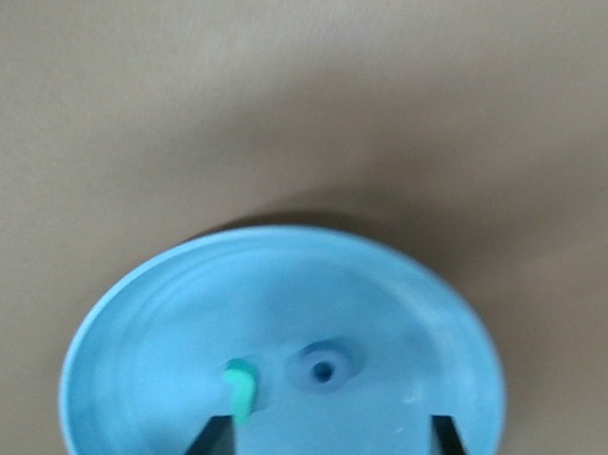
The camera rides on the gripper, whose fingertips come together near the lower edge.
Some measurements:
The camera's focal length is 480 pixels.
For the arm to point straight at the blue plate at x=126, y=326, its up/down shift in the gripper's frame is 1.1 inches up.
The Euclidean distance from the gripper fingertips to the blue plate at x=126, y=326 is 4.1 inches.
